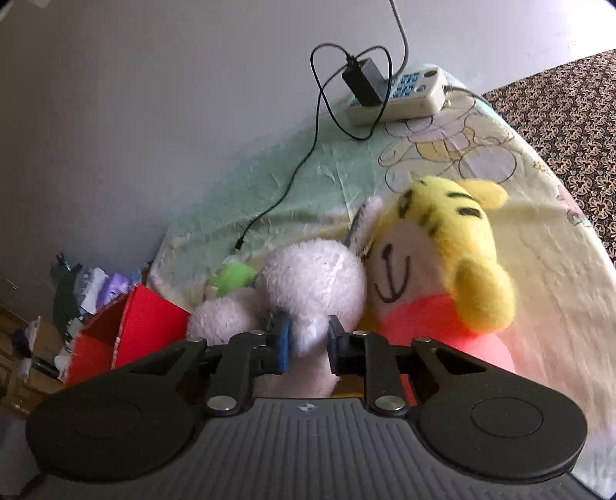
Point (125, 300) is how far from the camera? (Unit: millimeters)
314 mm, roughly.
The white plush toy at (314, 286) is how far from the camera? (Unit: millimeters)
151 mm, roughly.
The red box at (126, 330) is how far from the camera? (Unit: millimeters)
245 mm, roughly.
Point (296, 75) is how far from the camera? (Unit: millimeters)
467 mm, roughly.
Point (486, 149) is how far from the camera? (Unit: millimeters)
252 mm, roughly.
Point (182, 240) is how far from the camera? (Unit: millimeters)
615 mm, roughly.
